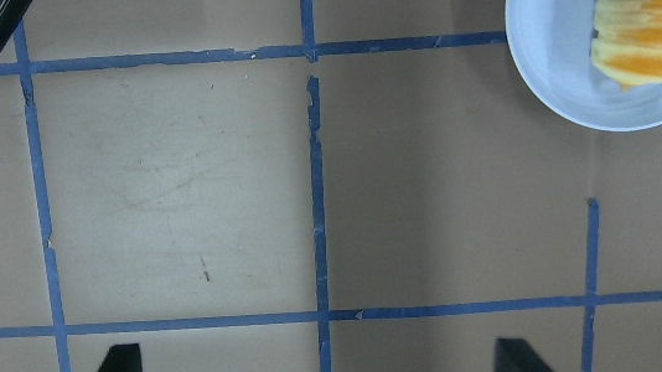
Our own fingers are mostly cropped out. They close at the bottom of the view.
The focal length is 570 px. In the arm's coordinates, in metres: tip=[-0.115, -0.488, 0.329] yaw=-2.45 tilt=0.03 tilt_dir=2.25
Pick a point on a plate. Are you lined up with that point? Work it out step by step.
Plate: pixel (551, 3)
Spot straight below the gripper: (285, 158)
Gap right in the picture ~ 0.218 m
Gap up in the picture ~ 0.126 m
Picture right, in the arm's axes = (cos(yaw), sin(yaw)) = (cos(-2.45), sin(-2.45)) = (-0.770, -0.638)
Picture up, in the arm's axes = (-sin(yaw), cos(yaw)) = (0.638, -0.770)
Move = gap right * picture right + gap up * picture up = 0.218 * (-0.770, -0.638) + 0.126 * (0.638, -0.770) = (-0.087, -0.236) m
Goal = tip + move = (-0.115, -0.488) + (-0.087, -0.236) = (-0.202, -0.724) m
Distance to move = sqrt((-0.087)**2 + (-0.236)**2) = 0.252 m
Lined up (within 0.02 m)? 0.252 >= 0.02, so no
